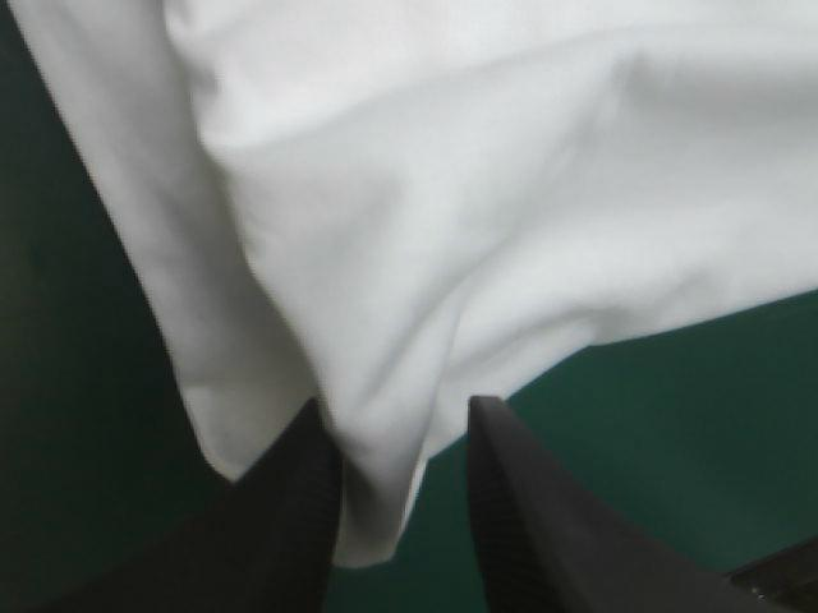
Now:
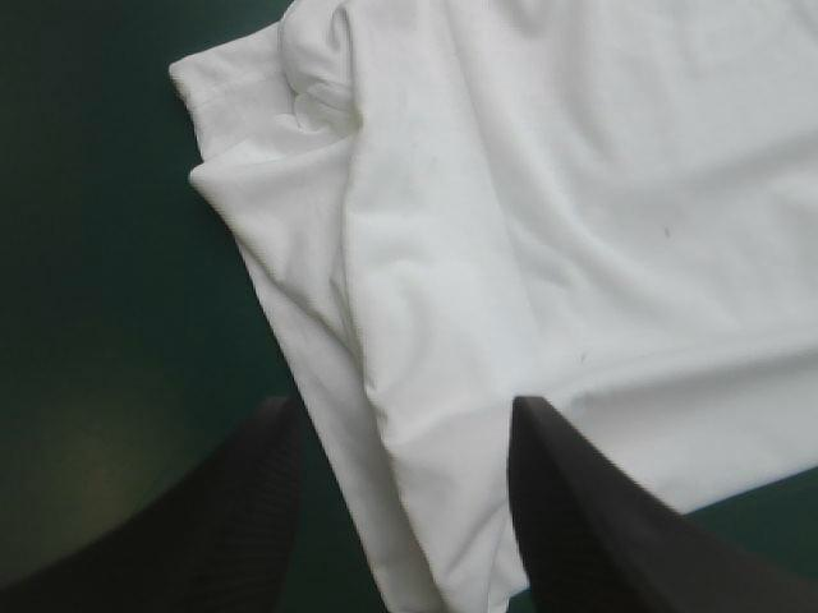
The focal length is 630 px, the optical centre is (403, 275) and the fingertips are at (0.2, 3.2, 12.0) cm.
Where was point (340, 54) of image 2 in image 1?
out of view
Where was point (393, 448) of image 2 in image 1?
[226, 154]
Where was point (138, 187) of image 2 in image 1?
out of view
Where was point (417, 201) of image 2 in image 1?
out of view
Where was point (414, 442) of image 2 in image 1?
[277, 145]
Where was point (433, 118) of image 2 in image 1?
out of view
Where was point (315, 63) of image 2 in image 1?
out of view
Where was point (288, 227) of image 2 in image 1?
out of view
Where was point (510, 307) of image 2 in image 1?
out of view
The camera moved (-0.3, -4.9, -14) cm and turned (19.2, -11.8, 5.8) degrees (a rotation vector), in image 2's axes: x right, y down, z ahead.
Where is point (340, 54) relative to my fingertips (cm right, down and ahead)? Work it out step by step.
Same point in image 1: out of view, so can't triangulate
Estimated depth: about 28.7 cm
Right of the camera = (x - centre x) * depth / focal length = (340 - 403) * 28.7 / 630 = -2.9 cm
Down from the camera = (y - centre y) * depth / focal length = (54 - 275) * 28.7 / 630 = -10.1 cm
Offset = (right, down, depth) - fingertips = (-2.9, -10.1, 28.7) - (0.2, 3.2, 12.0) = (-3.1, -13.3, 16.7) cm
Would the fingertips close on that exact spot? no
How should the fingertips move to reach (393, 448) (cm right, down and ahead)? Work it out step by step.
Same point in image 1: (226, 154)
Lens distortion: small
Without the rotation = (226, 154) rotated by (-19.2, 11.8, -5.8) degrees = (361, 379)
Parallax in y = 379 - 448 = -69 px
Pixels from centre = 379 - 275 = 104 px
Depth = (focal length * move down - pixels from centre * move ahead) / parallax = (630 * (-4.9) - 104 * (-14)) / (-69) = (-3087 - (-1456)) / (-69) = -1631 / (-69) = 23.6 cm
Right of the camera = (x - centre x) * depth / focal length = (393 - 403) * 23.6 / 630 = -0.4 cm
Down from the camera = (y - centre y) * depth / focal length = (448 - 275) * 23.6 / 630 = 6.5 cm
Offset = (right, down, depth) - fingertips = (-0.4, 6.5, 23.6) - (0.2, 3.2, 12.0) = (-0.6, 3.3, 11.6) cm
Would the fingertips close on that exact spot? no
